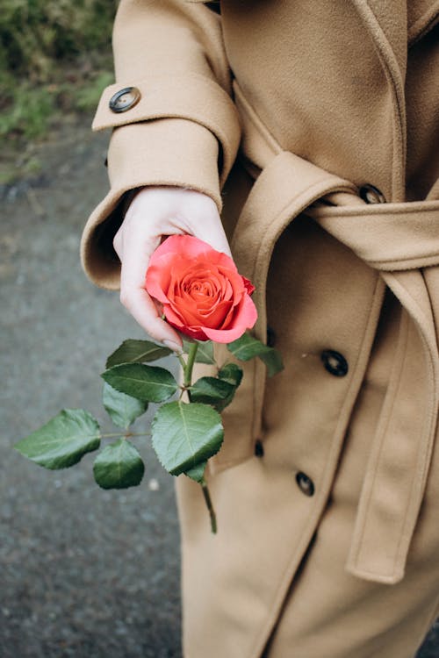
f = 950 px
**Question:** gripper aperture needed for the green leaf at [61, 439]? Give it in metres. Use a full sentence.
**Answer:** The span of the green leaf at [61, 439] from edge to edge is 0.045 metres.

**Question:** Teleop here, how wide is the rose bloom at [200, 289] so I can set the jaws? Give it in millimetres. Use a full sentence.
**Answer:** In reality, the rose bloom at [200, 289] is 85 millimetres wide.

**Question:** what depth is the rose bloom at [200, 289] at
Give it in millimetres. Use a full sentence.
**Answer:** The z-distance from the camera to the rose bloom at [200, 289] is 671 millimetres.

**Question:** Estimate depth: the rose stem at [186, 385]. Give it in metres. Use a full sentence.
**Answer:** The camera is separated from the rose stem at [186, 385] by 0.777 metres.

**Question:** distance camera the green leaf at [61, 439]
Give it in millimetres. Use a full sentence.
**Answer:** The camera is separated from the green leaf at [61, 439] by 840 millimetres.

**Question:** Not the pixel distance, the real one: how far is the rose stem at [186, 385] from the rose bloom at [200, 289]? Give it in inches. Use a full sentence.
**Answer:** The estimated distance from the rose bloom at [200, 289] to the rose stem at [186, 385] is 5.1 inches.

